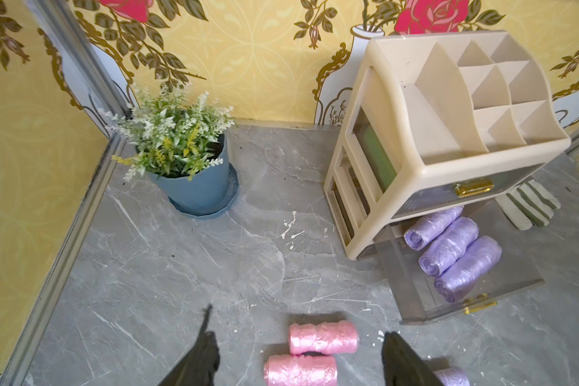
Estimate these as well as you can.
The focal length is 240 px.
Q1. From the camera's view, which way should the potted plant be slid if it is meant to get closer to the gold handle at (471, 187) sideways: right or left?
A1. Right.

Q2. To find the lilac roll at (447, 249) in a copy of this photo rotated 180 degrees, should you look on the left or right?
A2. Left.

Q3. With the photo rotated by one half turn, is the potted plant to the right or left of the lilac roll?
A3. Right.

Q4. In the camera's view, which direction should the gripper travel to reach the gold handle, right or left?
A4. Right.

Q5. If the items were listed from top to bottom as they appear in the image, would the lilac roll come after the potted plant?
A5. Yes.

